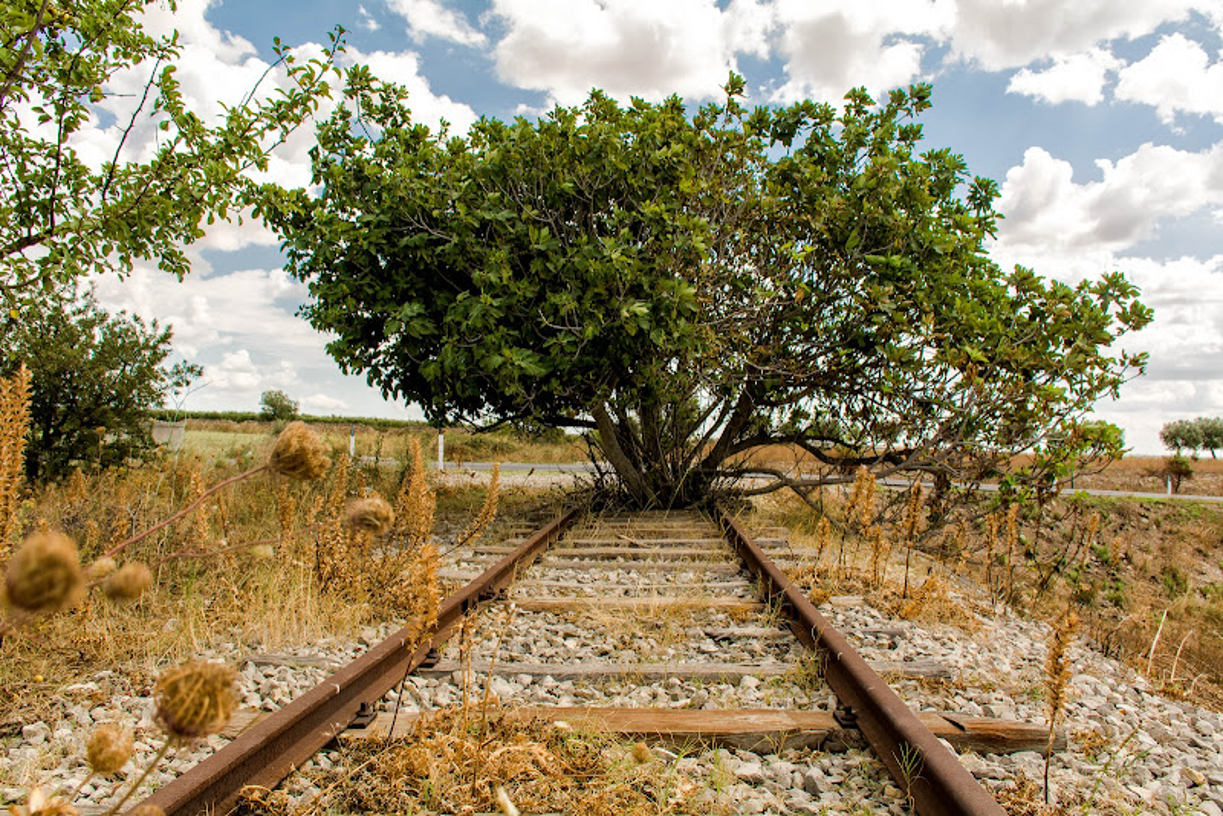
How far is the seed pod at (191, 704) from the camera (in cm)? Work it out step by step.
Edge pixels: (155, 699), (237, 699)
Actual size ≈ 9.5 cm
Apparent size = 237 - 155 = 82 px
Focal length ≈ 760 px
Distance = focal length * actual size / apparent size = 760 * 9.5 / 82 = 88.0 cm
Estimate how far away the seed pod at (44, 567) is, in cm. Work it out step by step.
Edge pixels: (44, 532), (44, 613)
Actual size ≈ 7.3 cm
Apparent size = 613 - 532 = 81 px
Distance = focal length * actual size / apparent size = 760 * 7.3 / 81 = 68.5 cm
